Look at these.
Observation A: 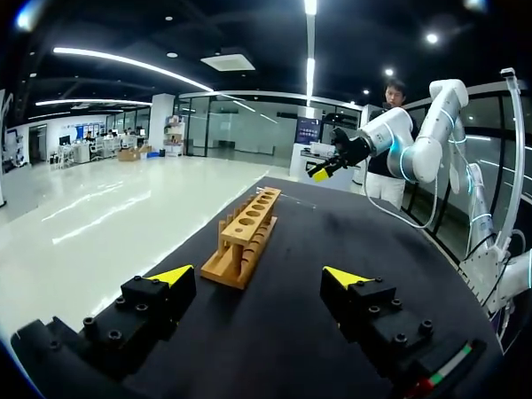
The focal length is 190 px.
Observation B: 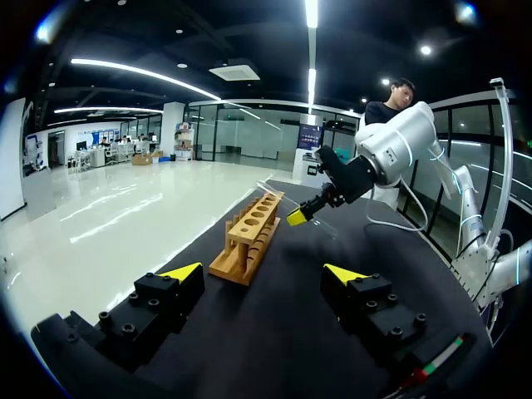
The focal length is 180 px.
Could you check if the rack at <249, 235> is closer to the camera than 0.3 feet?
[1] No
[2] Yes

1

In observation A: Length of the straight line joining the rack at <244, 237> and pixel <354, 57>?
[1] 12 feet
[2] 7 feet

1

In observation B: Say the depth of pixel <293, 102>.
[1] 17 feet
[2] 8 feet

1

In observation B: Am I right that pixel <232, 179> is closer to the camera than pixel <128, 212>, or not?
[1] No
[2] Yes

1

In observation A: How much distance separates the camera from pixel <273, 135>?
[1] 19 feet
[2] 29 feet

1

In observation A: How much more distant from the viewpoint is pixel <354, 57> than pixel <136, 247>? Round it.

3 feet

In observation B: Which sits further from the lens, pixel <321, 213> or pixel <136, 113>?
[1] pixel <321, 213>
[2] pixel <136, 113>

2

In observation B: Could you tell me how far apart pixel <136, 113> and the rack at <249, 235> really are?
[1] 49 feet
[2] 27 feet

2

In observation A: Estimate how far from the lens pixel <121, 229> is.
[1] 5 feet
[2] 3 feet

1

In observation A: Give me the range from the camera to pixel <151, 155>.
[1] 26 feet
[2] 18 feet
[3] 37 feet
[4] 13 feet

2

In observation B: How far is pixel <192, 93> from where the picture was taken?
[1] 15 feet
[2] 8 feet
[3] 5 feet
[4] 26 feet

1

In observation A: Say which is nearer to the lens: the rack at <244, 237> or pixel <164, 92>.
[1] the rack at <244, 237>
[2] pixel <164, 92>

1

